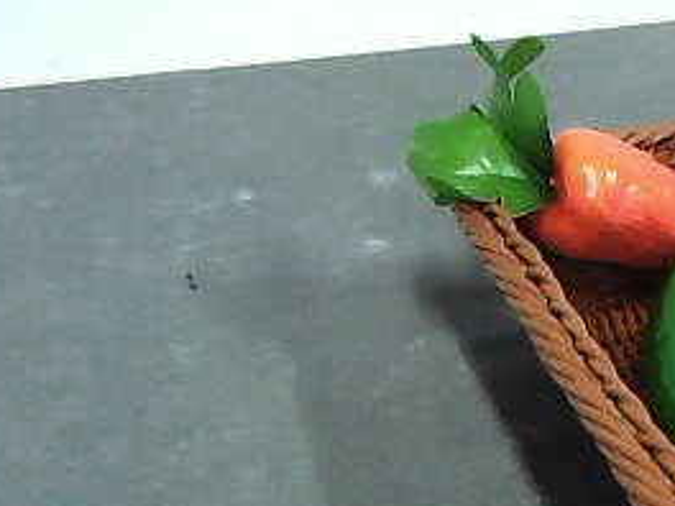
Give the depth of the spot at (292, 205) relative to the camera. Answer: It's about 55.6 centimetres away.
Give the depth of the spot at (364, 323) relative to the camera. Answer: It's about 44.8 centimetres away.
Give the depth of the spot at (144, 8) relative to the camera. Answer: It's about 73.2 centimetres away.
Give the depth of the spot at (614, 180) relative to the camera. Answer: It's about 37.9 centimetres away.
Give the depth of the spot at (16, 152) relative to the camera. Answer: It's about 64.6 centimetres away.
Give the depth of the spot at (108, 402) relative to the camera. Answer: It's about 41.4 centimetres away.
